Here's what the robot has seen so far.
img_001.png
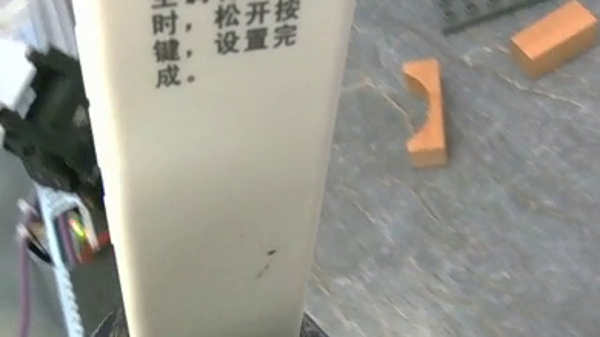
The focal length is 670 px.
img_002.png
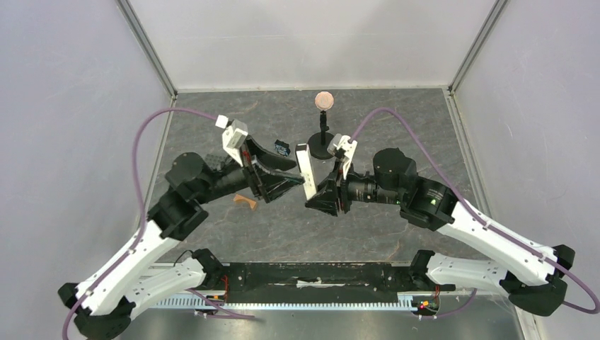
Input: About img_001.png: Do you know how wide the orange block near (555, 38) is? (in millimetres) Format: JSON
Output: {"value_mm": 36}
